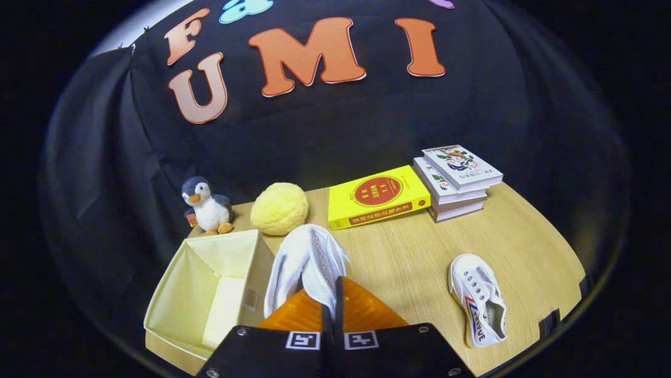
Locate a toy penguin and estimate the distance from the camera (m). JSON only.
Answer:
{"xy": [207, 204], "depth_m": 0.559}

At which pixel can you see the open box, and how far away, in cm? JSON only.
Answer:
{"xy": [201, 285], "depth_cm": 32.7}

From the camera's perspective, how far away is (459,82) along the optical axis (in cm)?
55.2

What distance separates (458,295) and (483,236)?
20.0 cm

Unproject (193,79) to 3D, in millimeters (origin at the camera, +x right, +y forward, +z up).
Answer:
(-561, 548, 505)

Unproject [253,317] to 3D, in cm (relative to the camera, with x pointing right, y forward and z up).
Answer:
(-10.4, 19.4, -18.6)

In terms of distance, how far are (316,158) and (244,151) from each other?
29.2 centimetres

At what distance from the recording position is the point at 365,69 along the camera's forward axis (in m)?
0.553

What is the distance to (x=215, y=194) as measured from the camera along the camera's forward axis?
0.586 meters

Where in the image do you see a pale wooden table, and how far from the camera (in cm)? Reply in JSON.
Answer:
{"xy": [413, 260], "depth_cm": 37.8}

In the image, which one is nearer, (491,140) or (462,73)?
(462,73)

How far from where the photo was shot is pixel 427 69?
53.7 centimetres

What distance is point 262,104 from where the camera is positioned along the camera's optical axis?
2.051ft

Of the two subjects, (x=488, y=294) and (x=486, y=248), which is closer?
(x=488, y=294)

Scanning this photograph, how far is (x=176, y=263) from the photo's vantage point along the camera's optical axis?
0.287 metres

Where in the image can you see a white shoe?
[307,266]

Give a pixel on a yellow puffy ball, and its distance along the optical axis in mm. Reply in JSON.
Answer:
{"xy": [280, 207], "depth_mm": 488}

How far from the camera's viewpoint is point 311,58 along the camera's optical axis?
526 mm

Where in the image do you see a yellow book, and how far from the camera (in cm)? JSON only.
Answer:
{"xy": [377, 197], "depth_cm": 51.1}

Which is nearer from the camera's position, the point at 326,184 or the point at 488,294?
the point at 488,294

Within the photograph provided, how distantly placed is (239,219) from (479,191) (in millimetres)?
750

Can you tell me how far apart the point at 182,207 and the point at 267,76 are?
33.91 inches

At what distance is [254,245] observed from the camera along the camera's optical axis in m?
0.285
